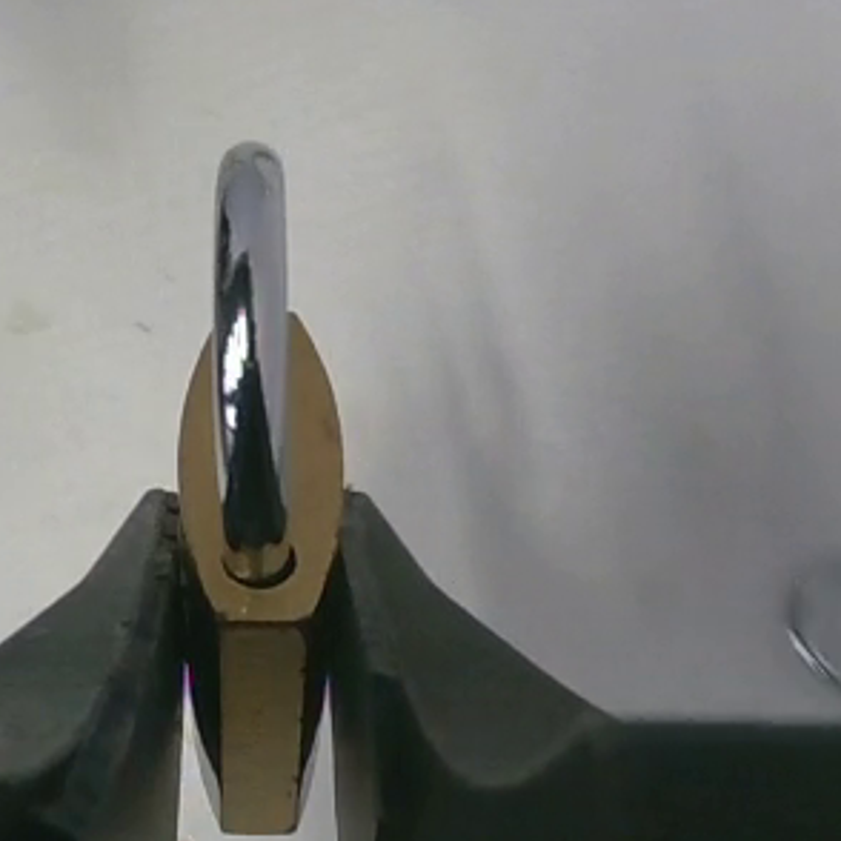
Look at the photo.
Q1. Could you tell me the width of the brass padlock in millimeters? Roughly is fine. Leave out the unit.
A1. 17

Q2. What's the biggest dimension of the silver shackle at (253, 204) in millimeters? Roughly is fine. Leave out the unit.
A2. 39

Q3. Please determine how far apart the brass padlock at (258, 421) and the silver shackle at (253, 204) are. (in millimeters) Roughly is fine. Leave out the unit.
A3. 19

